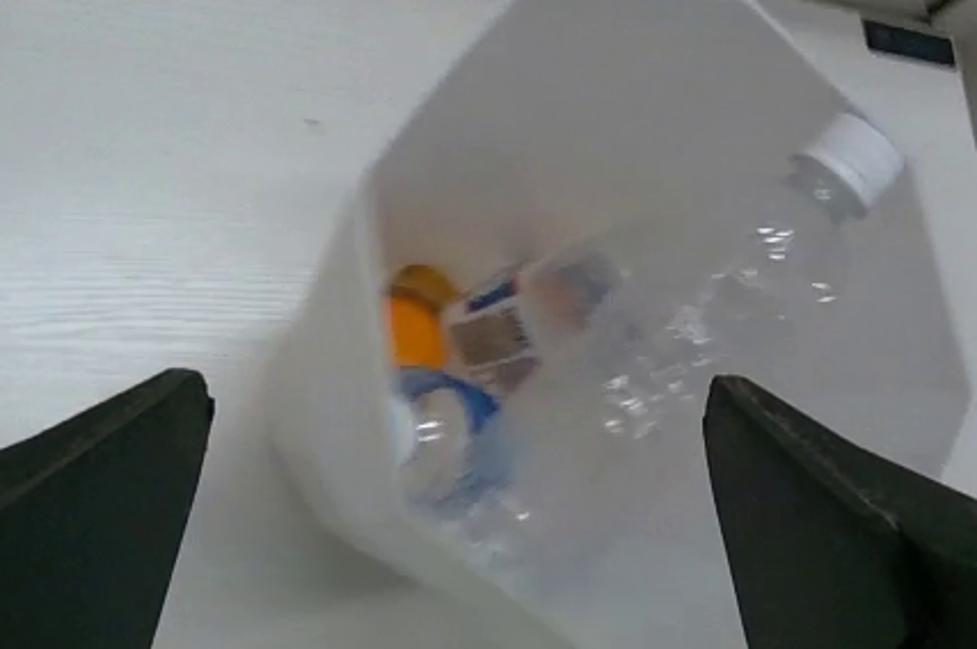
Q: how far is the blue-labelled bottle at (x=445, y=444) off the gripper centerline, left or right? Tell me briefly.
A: 11 mm to the left.
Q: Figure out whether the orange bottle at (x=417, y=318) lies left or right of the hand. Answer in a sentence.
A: For the orange bottle at (x=417, y=318), it's left.
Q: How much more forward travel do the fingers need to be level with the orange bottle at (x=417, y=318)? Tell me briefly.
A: 195 mm along the approach axis.
